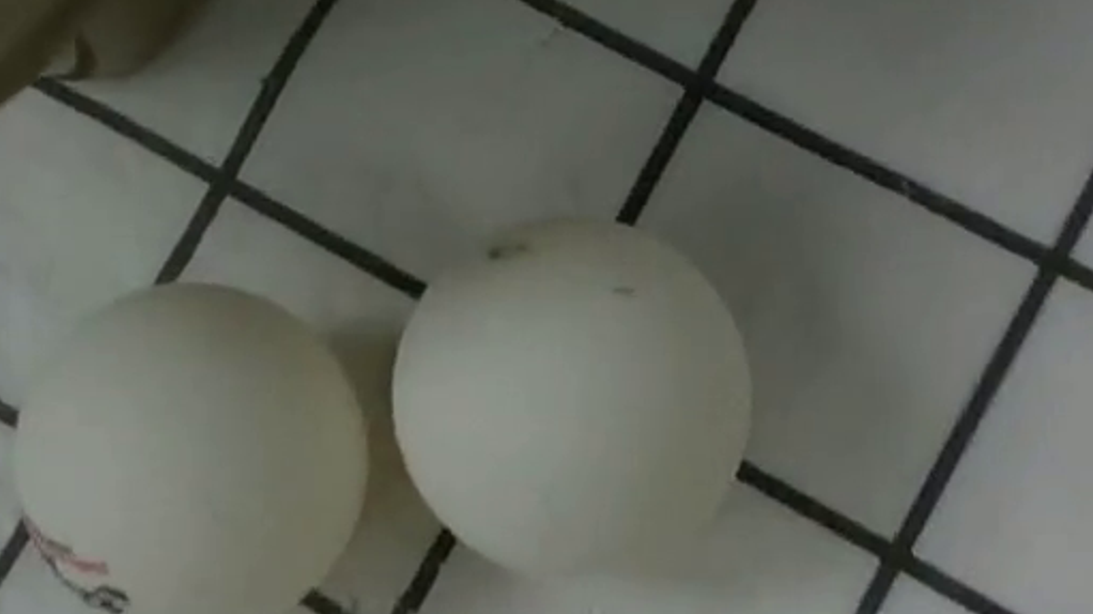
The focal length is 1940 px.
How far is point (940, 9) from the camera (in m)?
0.24
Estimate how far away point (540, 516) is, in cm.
20.8
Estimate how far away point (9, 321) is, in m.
0.25
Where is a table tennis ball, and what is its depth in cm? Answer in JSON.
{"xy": [189, 441], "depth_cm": 20.6}
